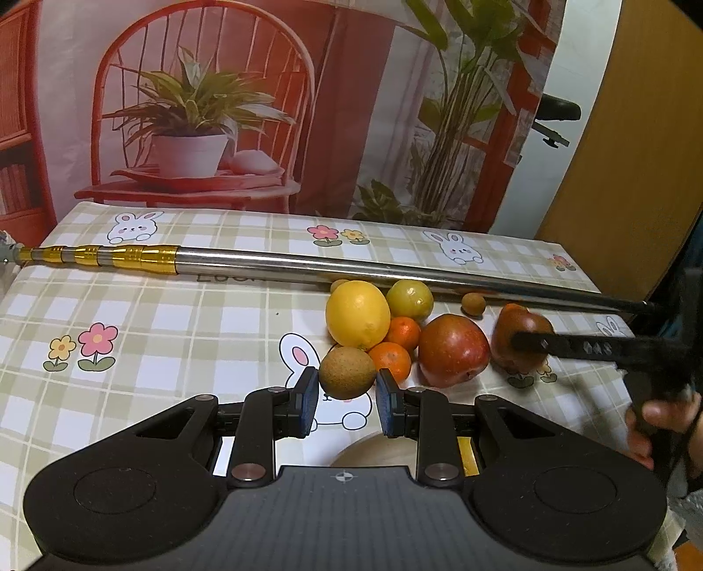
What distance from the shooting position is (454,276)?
371 mm

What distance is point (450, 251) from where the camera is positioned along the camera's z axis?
0.480 metres

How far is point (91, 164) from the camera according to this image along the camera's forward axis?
0.460m

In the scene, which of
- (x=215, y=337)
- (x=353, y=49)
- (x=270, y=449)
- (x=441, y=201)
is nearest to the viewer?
(x=270, y=449)

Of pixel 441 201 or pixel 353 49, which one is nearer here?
pixel 353 49

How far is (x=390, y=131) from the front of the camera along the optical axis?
59.2 centimetres

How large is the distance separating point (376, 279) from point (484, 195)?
54.9cm

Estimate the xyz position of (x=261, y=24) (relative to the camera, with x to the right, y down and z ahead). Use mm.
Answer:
(-139, -451, 393)

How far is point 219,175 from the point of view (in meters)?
0.570

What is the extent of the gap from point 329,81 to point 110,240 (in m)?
0.445

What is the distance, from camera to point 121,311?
0.268 m

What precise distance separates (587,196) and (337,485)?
741 millimetres

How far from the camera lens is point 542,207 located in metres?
0.998

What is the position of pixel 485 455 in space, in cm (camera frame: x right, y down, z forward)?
(3.7, 4.2, 7.4)

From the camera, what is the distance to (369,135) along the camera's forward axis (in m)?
0.591

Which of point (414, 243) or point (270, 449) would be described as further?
point (414, 243)

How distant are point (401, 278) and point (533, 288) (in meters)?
0.202

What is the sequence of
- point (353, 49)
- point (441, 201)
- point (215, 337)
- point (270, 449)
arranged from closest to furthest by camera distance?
point (270, 449), point (215, 337), point (353, 49), point (441, 201)

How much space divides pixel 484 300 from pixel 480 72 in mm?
509

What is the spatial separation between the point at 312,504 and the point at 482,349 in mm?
232

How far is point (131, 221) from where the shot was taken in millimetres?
380

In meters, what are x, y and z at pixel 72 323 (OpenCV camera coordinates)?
(-0.268, 0.027, 0.240)

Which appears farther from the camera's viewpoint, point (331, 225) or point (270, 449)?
point (331, 225)
